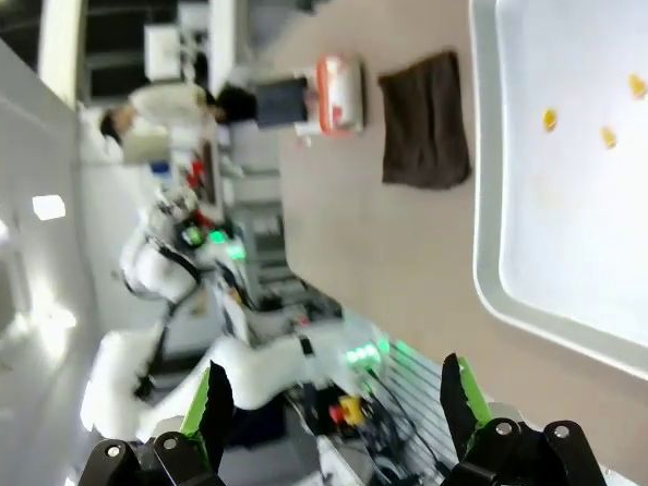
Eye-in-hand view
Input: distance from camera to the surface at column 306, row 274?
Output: Approx. 991 mm
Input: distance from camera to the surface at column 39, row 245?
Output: Approx. 3026 mm
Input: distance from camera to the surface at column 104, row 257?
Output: Approx. 4921 mm
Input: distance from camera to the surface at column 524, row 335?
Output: Approx. 374 mm
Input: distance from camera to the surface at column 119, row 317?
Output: Approx. 5109 mm
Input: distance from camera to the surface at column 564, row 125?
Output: Approx. 300 mm
